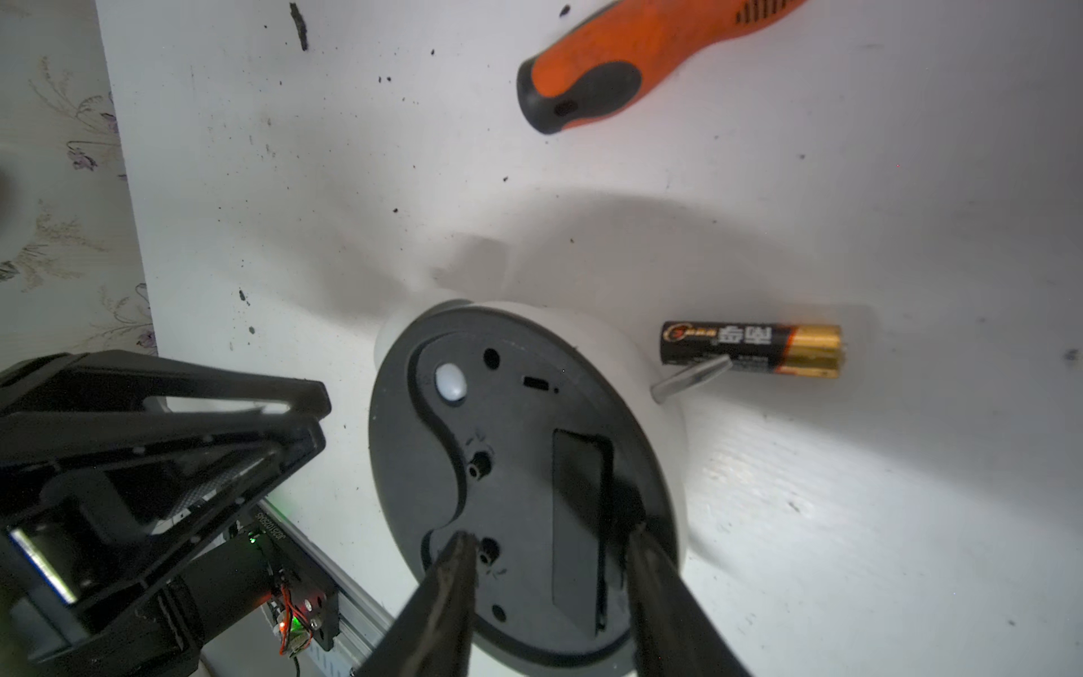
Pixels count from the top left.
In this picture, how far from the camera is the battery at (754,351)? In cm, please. It's 11.3 centimeters away.
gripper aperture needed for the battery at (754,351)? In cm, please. I'd say 1.4 centimeters.
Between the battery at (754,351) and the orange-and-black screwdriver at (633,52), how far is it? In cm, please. It comes to 8.7 centimeters.
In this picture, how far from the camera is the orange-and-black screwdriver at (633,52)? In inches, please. It's roughly 4.2 inches from the lens.
